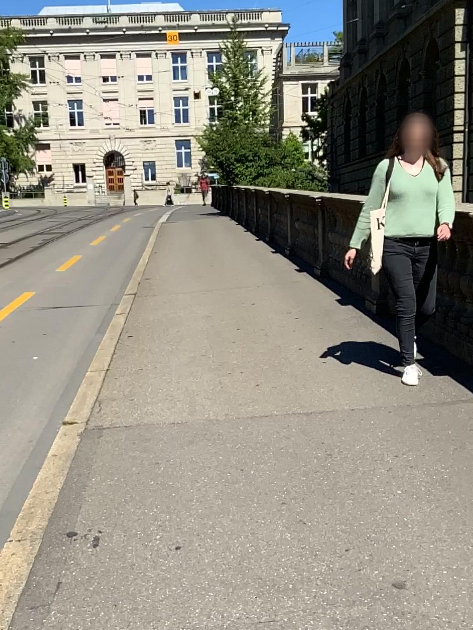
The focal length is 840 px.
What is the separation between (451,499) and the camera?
358cm

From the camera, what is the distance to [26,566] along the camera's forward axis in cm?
315

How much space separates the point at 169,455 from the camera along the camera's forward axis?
435cm

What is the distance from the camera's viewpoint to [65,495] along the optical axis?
385 cm

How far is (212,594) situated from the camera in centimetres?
282

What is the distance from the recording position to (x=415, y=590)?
2.78m

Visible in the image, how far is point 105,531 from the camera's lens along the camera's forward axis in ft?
11.2

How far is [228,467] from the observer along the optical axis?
162 inches

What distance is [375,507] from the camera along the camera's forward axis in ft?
11.6
